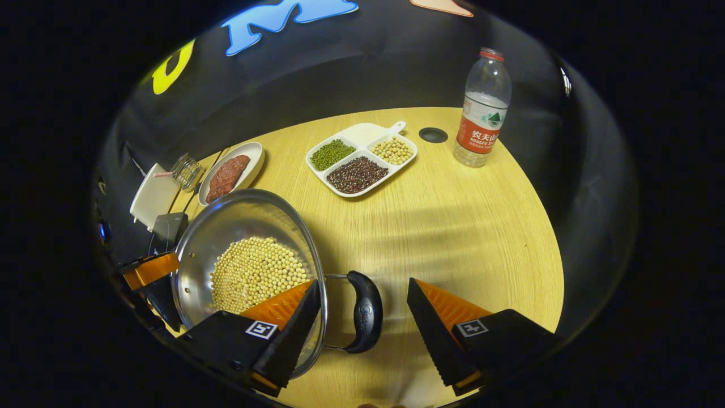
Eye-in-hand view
How far off is the surface at (257, 208) from whoever took this picture? (Unit: centimeters) Format: JSON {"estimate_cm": 21.1}
How far off is the surface at (493, 96) from whoever took this picture? (Unit: centimeters) Format: JSON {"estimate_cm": 14.2}
How far off is the surface at (369, 183) from whoever took this picture? (Unit: centimeters) Format: JSON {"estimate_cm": 25.3}
How far off is the surface at (335, 198) from whoever took this picture? (Unit: centimeters) Format: JSON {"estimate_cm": 26.5}
How far off is the surface at (342, 241) from whoever took this picture? (Unit: centimeters) Format: JSON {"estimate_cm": 22.2}
How far off is the surface at (242, 156) from whoever took this picture? (Unit: centimeters) Format: JSON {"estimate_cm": 37.7}
